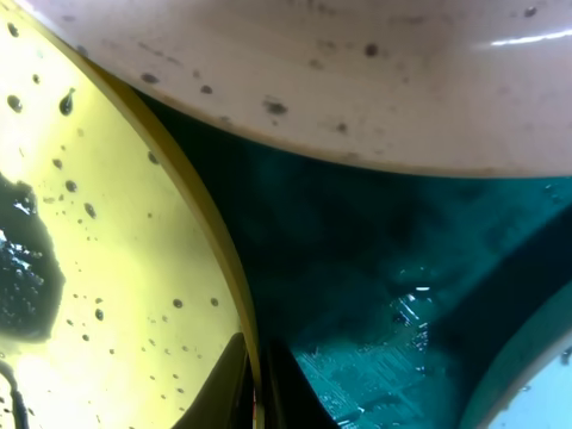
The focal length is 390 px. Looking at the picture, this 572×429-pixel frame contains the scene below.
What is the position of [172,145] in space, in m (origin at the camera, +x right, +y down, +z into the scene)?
(-0.024, -0.015, 0.081)

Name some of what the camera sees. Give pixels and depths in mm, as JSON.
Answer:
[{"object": "white plate", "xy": [356, 82], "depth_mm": 65}]

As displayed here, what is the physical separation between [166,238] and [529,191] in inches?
2.96

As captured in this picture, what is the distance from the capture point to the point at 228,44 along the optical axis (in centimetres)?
6.6

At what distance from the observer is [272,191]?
0.270 feet

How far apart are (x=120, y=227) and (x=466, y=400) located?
92 millimetres

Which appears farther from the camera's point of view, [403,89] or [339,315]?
[339,315]

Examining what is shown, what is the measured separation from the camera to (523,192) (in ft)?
0.24

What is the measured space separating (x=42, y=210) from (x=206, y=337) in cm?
5.4

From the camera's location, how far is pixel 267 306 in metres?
0.09

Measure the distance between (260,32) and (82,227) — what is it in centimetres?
6.5

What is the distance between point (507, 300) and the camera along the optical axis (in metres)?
0.08

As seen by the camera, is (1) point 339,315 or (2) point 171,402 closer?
(1) point 339,315

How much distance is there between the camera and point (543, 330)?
0.08 meters

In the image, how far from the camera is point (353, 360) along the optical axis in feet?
0.31

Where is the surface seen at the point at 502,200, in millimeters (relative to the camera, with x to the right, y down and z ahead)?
(40, -3, 75)

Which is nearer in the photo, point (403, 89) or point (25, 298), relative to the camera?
point (403, 89)

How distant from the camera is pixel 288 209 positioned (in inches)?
3.27
